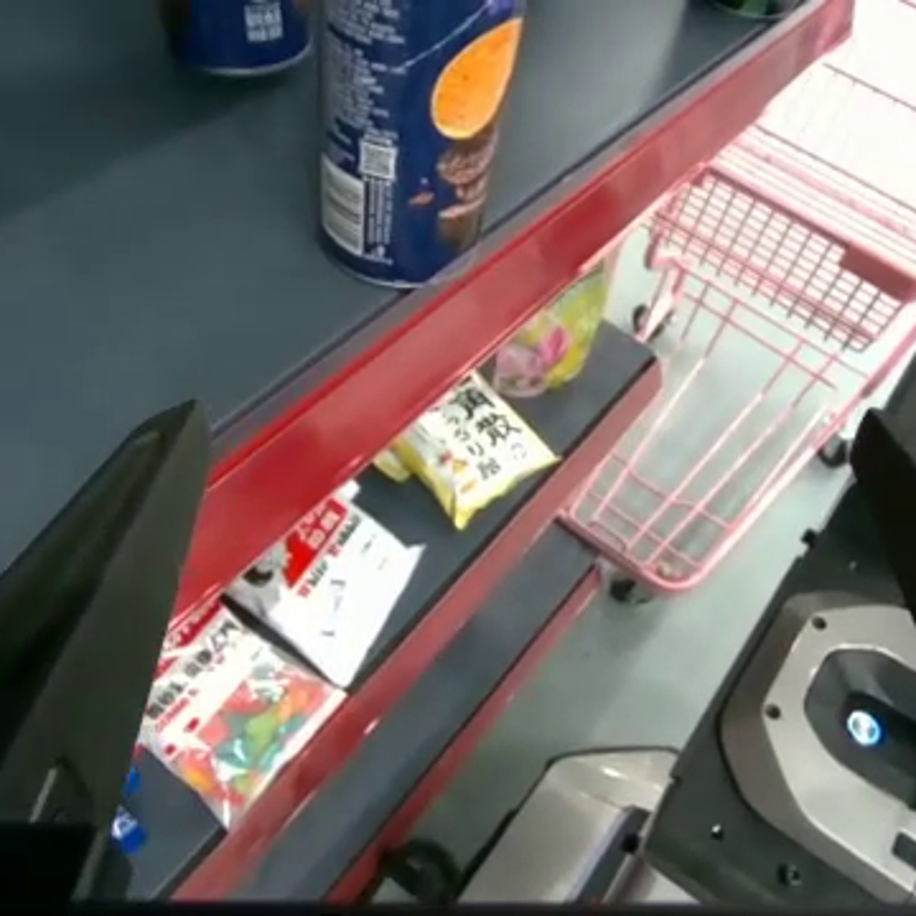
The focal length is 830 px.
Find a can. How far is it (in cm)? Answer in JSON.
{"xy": [416, 52], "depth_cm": 26.2}
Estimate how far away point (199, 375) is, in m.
0.29
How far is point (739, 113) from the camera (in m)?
0.49
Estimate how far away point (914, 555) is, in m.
0.11
